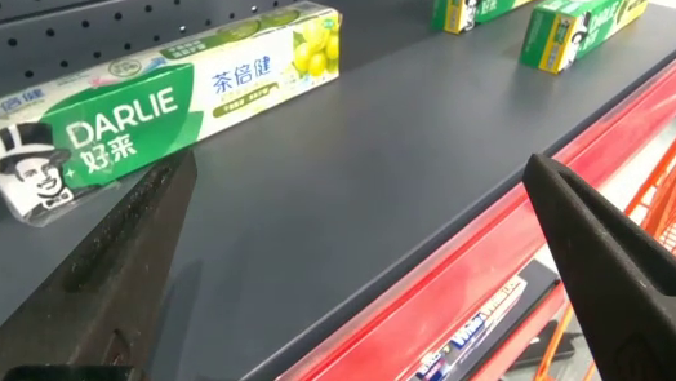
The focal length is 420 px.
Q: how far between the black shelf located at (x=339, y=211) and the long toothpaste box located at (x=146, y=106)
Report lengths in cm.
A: Best guess: 12.2 centimeters.
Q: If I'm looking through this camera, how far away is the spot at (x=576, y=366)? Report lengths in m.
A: 1.077 meters from the camera.
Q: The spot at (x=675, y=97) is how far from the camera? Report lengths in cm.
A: Estimated at 38.0 centimeters.
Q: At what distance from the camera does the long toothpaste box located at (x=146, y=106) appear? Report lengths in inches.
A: Depth: 9.1 inches.
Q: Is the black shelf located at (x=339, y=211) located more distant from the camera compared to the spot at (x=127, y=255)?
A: Yep
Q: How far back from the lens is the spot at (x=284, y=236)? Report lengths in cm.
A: Estimated at 21.1 centimeters.
